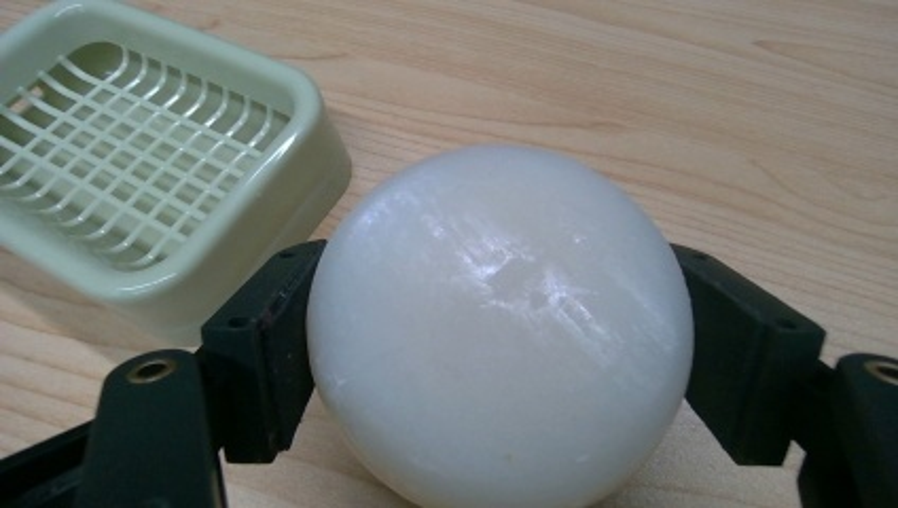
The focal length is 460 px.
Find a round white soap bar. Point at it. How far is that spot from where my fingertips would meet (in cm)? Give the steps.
Where the fingertips would meet: pixel (484, 289), depth ~ 11.2 cm
Round white soap bar: pixel (500, 312), depth ~ 6.9 cm
Ahead = object depth - fingertip depth = 6.9 - 11.2 = -4.3 cm
Right of the fingertips ~ -0.1 cm
Down from the fingertips ~ 0.0 cm
Total distance = sqrt(ahead**2 + right**2 + down**2) = sqrt((-4.3)**2 + (-0.1)**2 + 0.0**2) = 4.3 cm
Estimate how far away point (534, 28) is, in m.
0.193
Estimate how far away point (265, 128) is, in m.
0.150
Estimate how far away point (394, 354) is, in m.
0.069
